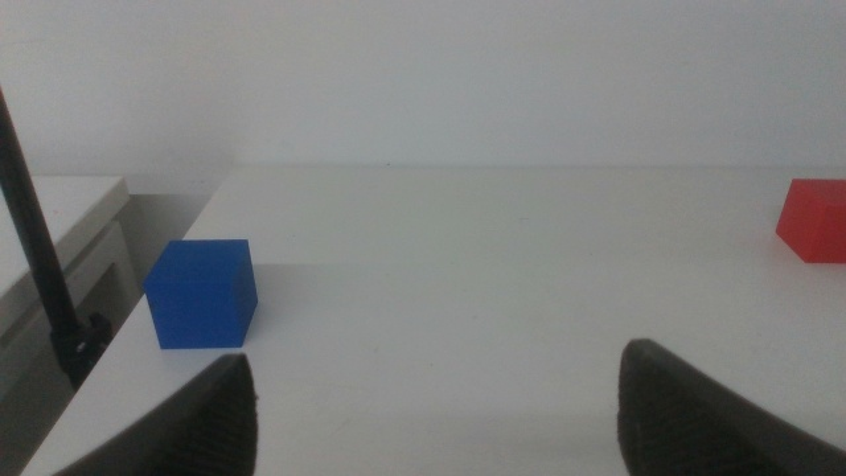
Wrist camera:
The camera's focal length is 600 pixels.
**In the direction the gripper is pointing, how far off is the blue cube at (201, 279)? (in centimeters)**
22.8 centimeters

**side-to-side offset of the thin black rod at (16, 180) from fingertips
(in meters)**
left by 0.285 meters

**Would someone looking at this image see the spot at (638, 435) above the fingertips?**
no

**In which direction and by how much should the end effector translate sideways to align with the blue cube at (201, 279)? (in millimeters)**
left by 137 millimeters

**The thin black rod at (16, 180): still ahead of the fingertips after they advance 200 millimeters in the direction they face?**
yes

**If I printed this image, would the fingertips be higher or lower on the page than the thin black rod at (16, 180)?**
lower

